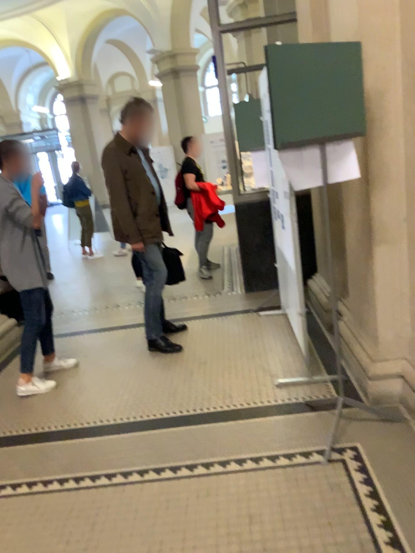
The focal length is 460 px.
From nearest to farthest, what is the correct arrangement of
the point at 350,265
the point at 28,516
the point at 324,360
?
the point at 28,516
the point at 350,265
the point at 324,360

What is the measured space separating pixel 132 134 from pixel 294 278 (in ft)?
5.30

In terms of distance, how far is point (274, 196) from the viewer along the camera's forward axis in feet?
8.57

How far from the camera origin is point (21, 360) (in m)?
3.19

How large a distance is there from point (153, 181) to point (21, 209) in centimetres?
105

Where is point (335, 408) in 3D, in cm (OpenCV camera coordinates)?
(68, 71, 244)

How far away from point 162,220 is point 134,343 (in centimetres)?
107

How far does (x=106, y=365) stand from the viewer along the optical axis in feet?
11.5

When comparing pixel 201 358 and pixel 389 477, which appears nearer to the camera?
pixel 389 477

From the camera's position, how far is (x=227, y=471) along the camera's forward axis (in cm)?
214

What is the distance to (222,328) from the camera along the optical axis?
3.96 metres

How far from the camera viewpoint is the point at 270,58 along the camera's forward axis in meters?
1.86

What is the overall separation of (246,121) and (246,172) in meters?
0.43

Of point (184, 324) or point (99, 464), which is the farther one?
point (184, 324)

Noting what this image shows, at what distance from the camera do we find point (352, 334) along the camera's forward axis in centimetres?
290

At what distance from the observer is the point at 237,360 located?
3.27m

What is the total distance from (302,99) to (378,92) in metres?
0.50

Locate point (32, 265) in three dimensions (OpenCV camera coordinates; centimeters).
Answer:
(-118, -6, 307)

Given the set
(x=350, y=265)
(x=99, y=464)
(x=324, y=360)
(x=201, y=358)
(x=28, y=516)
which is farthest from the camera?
(x=201, y=358)

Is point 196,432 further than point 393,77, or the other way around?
point 196,432

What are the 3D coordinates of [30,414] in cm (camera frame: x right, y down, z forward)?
(-113, 89, 290)

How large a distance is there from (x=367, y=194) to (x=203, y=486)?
5.33ft

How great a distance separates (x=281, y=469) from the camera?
6.93ft
